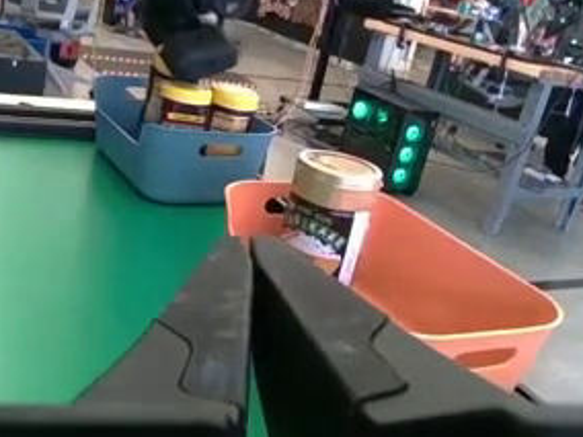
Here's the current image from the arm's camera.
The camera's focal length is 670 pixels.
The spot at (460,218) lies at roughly 3587 mm from the camera.
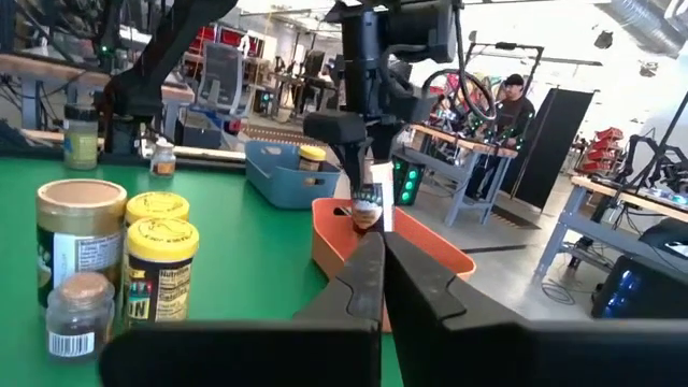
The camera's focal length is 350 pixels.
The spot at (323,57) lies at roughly 4782 mm from the camera.
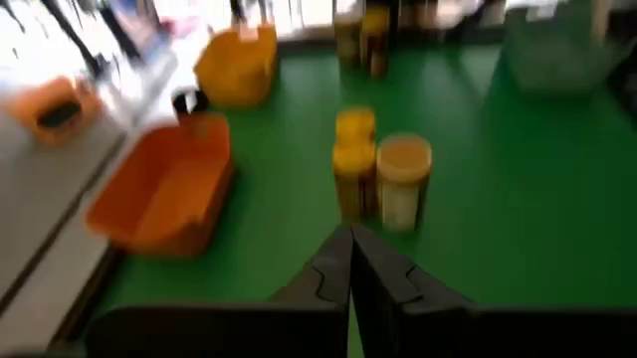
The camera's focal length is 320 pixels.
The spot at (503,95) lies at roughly 537 mm from the camera.
